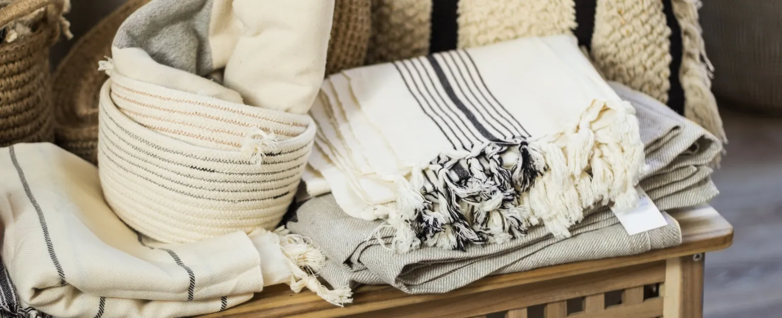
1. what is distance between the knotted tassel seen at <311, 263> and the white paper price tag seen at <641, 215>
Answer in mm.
Approx. 334 mm.
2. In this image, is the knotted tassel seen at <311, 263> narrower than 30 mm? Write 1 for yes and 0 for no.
0
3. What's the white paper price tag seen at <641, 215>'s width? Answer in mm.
Approx. 44 mm.
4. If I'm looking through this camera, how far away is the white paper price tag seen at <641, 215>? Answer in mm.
Approx. 998 mm.
